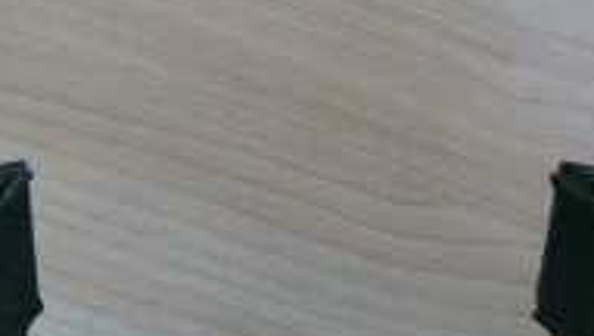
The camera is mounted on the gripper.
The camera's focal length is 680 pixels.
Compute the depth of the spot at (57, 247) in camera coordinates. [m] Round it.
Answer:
0.15 m.
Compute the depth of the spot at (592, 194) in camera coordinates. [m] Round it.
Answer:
0.09 m.
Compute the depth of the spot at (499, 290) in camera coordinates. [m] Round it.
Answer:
0.17 m.
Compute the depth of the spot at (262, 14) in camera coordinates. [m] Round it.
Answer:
0.21 m.
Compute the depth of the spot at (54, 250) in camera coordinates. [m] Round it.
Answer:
0.15 m.
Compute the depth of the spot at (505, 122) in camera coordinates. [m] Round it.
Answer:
0.20 m.
